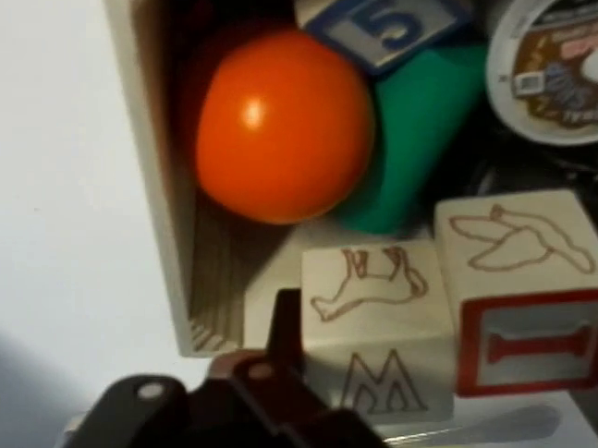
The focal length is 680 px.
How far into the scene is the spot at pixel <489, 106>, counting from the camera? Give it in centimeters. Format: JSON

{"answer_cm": 17.1}

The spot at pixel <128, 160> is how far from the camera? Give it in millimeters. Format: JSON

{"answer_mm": 221}

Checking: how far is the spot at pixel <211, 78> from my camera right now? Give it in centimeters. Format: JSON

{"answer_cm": 15.2}

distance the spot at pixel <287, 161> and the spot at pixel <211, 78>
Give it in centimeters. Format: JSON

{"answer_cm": 2.5}

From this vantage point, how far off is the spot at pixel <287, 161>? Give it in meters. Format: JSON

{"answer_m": 0.154}

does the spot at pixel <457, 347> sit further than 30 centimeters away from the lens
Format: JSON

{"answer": false}

